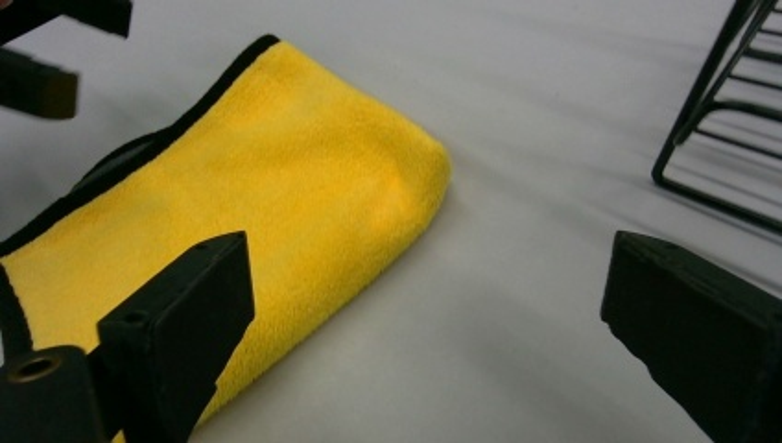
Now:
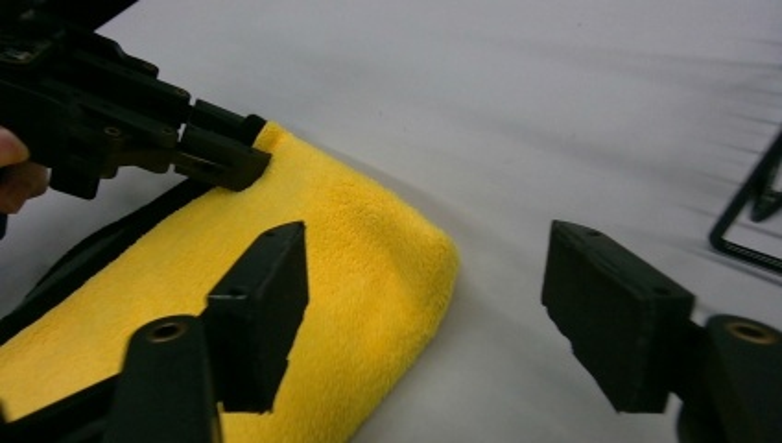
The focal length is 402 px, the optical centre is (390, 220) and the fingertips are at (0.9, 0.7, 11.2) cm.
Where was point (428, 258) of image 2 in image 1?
[427, 163]
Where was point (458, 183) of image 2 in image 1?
[456, 120]
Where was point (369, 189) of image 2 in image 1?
[383, 109]
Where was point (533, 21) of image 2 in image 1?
out of view
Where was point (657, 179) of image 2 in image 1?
[615, 130]
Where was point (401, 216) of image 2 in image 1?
[408, 131]
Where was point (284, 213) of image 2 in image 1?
[306, 126]
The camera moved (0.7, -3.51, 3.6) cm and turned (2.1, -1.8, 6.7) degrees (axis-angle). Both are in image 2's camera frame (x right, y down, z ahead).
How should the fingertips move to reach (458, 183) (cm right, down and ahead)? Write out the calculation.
Match in image 1: (456, 120)
Lens distortion: small
With the camera's turn undone = (456, 120) rotated by (-2.1, 1.8, -6.7) degrees = (457, 127)
Disparity in y = 127 - 183 = -56 px
Pixels from centre = 127 - 220 = -93 px
Depth = (focal length · move down - pixels from centre · move ahead) / disparity = (402 · (-3.51) - (-93) · 3.6) / (-56) = (-1411.02 - (-334.8)) / (-56) = -1076.22 / (-56) = 19.2 cm
Right of the camera = (x - centre x) · depth / focal length = (458 - 390) · 19.2 / 402 = 3.2 cm
Down from the camera = (y - centre y) · depth / focal length = (183 - 220) · 19.2 / 402 = -1.8 cm
From the fingertips = (right, down, depth) - fingertips = (3.2, -1.8, 19.2) - (0.9, 0.7, 11.2) = (2.3, -2.5, 8.0) cm
Between the fingers? no
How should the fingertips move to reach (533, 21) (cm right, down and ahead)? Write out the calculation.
Match in image 1: out of view, so can't triangulate
Depth by eye ≈ 25.2 cm
Right of the camera ≈ 9.1 cm
Down from the camera ≈ -12.6 cm
From the fingertips = (right, down, depth) - fingertips = (9.1, -12.6, 25.2) - (0.9, 0.7, 11.2) = (8.2, -13.3, 14.0) cm
Between the fingers? no
